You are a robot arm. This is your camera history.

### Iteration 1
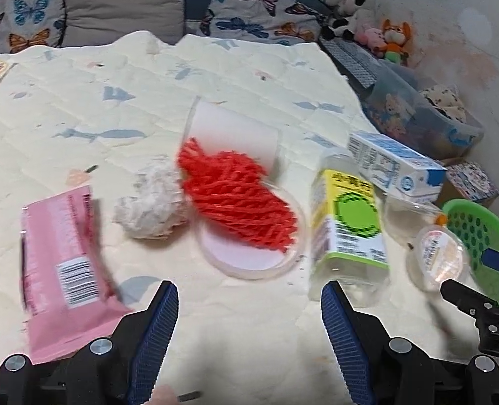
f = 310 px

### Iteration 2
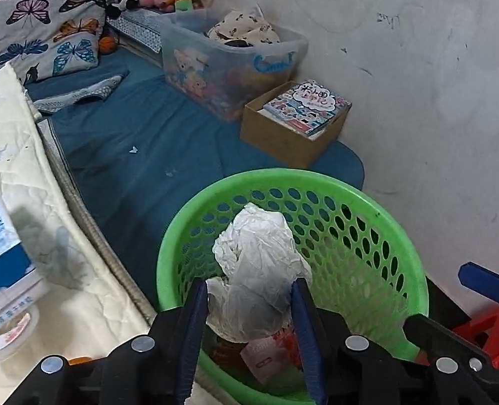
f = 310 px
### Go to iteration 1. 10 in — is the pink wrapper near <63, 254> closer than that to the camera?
yes

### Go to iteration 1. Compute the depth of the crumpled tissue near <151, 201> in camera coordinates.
~7.8 in

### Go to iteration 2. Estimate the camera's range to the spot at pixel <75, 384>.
~2.4 in

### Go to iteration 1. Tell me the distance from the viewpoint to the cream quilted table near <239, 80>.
~17.6 in

